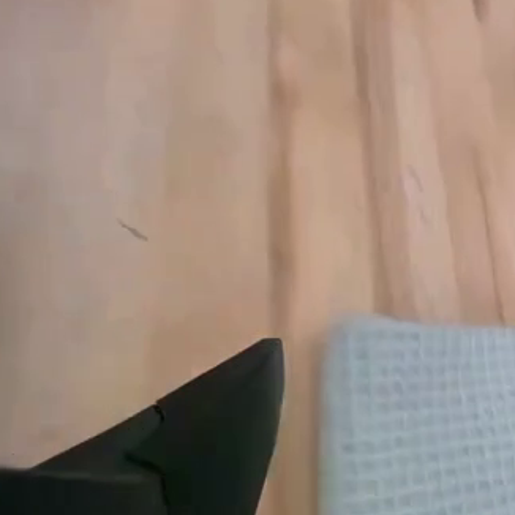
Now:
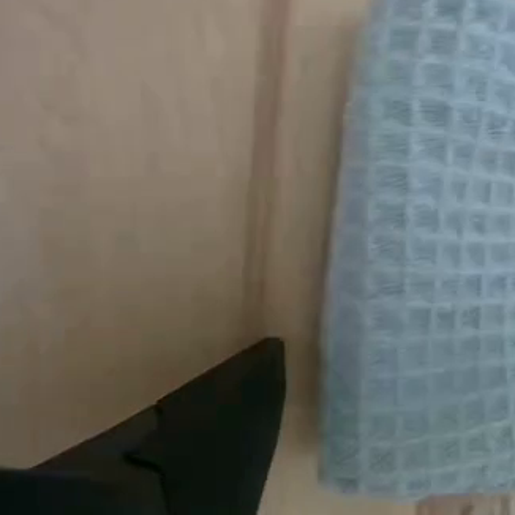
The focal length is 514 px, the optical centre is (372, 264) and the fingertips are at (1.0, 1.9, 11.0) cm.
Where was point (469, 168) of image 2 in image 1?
[388, 413]
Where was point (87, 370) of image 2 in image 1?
out of view
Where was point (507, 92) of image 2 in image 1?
[401, 369]
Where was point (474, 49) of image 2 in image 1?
[378, 354]
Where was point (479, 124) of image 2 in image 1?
[388, 389]
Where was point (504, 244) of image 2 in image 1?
[419, 453]
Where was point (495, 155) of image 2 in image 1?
[402, 403]
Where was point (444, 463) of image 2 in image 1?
out of view
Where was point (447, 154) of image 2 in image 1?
[372, 410]
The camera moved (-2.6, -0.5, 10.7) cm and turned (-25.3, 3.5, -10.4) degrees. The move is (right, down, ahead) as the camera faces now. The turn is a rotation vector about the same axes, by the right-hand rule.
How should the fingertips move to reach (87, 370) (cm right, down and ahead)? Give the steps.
Same point in image 1: out of view, so can't triangulate
Depth ≈ 9.2 cm
Right of the camera = (x − centre x) × depth ÷ focal length = (87 − 372) × 9.2 ÷ 514 = -5.1 cm
Down from the camera = (y − centre y) × depth ÷ focal length = (370 − 264) × 9.2 ÷ 514 = 1.9 cm
From the fingertips = (right, down, depth) − fingertips = (-5.1, 1.9, 9.2) − (1.0, 1.9, 11.0) = (-6.1, 0.0, -1.8) cm
Would closing now pinch that exact spot? no
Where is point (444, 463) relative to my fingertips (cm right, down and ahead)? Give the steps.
Same point in image 1: out of view, so can't triangulate
Depth ≈ 11.8 cm
Right of the camera = (x − centre x) × depth ÷ focal length = (444 − 372) × 11.8 ÷ 514 = 1.7 cm
Down from the camera = (y − centre y) × depth ÷ focal length = (463 − 264) × 11.8 ÷ 514 = 4.6 cm
From the fingertips = (right, down, depth) − fingertips = (1.7, 4.6, 11.8) − (1.0, 1.9, 11.0) = (0.7, 2.7, 0.8) cm
Would closing now pinch that exact spot? no
